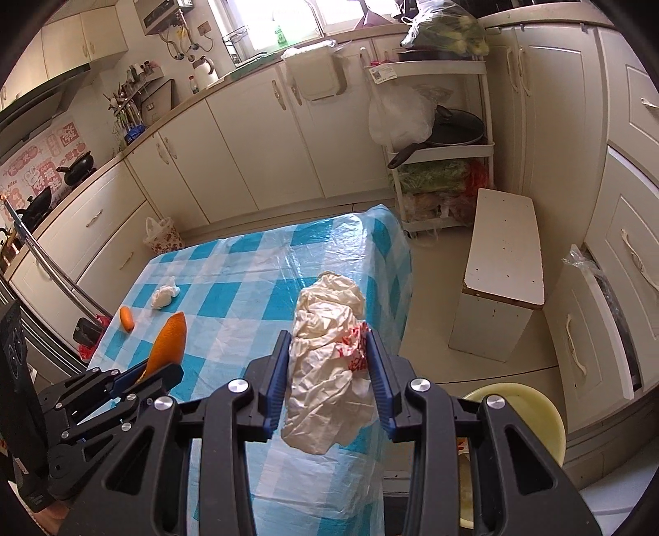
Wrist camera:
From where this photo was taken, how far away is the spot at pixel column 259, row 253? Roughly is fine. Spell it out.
three hundred forty-four millimetres

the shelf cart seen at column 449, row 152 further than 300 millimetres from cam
yes

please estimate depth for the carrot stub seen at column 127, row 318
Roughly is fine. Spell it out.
three hundred twenty-six millimetres

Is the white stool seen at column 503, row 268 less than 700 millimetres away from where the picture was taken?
yes

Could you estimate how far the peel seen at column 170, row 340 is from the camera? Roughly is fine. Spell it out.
one hundred fifty-three millimetres

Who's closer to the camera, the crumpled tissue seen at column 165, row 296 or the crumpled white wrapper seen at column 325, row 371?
the crumpled white wrapper

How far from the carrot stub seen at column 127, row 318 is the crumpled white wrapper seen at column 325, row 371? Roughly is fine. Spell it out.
four hundred sixteen millimetres

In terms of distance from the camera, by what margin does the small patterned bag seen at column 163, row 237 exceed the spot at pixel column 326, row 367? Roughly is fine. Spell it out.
one thousand seventy-one millimetres

